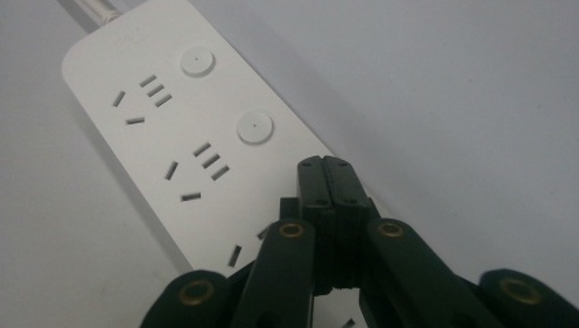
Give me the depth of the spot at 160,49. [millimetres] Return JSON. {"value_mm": 133}
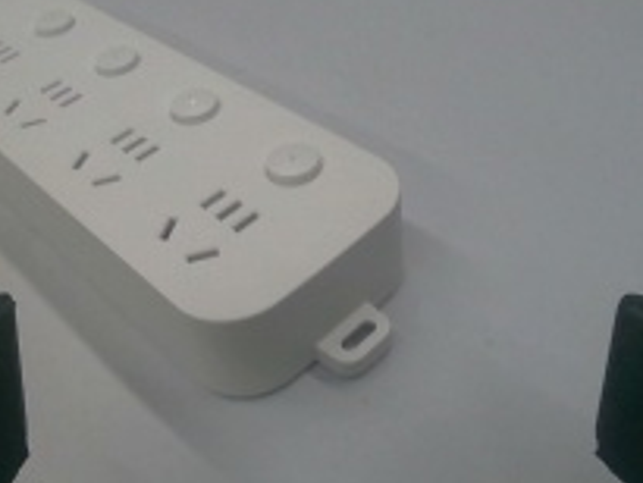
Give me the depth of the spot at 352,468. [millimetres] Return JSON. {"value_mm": 155}
